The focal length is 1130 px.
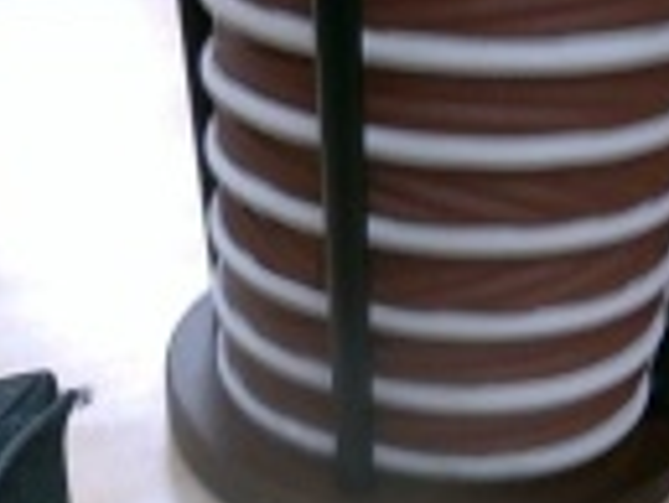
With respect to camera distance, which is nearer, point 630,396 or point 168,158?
point 630,396

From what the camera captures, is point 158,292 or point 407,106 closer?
point 407,106

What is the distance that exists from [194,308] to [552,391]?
0.292 ft

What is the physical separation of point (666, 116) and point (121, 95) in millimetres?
259

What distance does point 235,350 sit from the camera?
0.662 ft

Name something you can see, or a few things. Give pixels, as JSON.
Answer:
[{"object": "black wire holder", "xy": [339, 106]}]

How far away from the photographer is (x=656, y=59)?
0.546ft

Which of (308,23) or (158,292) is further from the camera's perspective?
(158,292)

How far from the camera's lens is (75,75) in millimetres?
416

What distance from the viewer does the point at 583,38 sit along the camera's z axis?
0.160 metres

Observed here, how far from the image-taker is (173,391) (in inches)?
8.58

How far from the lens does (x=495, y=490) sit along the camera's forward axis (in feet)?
0.626

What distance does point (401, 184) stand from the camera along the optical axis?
168 mm

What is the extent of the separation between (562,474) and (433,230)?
0.184ft

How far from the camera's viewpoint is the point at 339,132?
160 millimetres

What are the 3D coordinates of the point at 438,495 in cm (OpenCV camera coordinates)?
(1.8, 4.2, 18.9)

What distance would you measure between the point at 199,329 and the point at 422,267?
7.5 centimetres

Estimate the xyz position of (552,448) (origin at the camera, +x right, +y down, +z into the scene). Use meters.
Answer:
(0.038, 0.034, 0.192)
